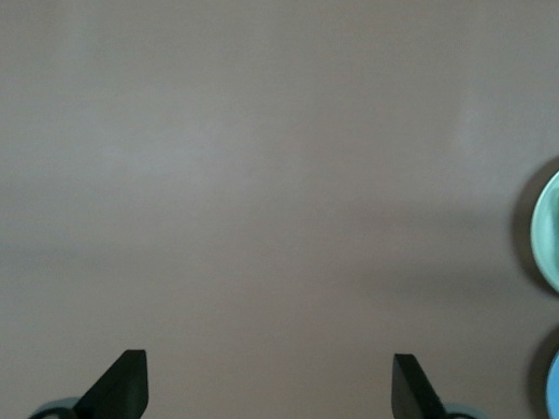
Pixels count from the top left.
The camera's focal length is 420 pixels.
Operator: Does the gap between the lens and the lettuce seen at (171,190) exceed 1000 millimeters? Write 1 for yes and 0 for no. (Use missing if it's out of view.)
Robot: missing
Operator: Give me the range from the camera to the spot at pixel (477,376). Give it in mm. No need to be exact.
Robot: 537
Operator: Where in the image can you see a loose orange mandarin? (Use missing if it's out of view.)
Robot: missing
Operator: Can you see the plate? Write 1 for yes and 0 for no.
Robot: 1
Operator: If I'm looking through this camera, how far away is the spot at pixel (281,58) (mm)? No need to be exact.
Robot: 530
